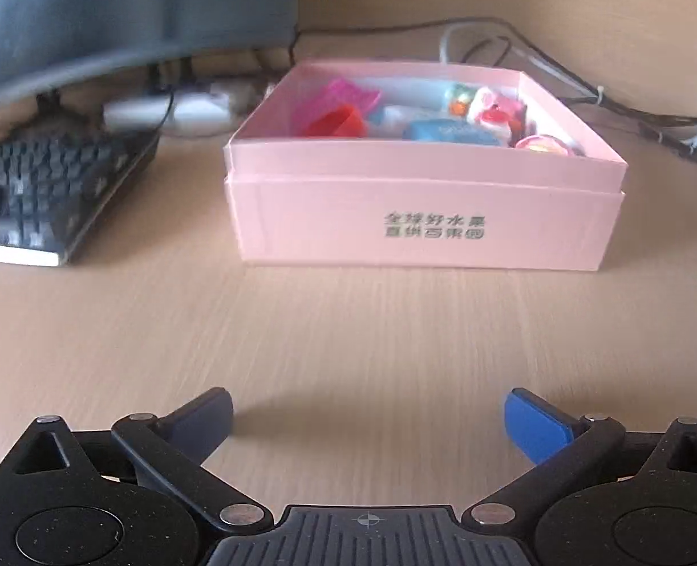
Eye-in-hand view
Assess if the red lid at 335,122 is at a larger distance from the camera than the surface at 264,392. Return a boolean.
True
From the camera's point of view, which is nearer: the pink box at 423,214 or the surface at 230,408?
surface at 230,408
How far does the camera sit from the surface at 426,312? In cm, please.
19.2
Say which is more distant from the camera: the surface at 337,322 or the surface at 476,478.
surface at 337,322
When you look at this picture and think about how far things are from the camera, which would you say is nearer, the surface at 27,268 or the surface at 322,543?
surface at 322,543
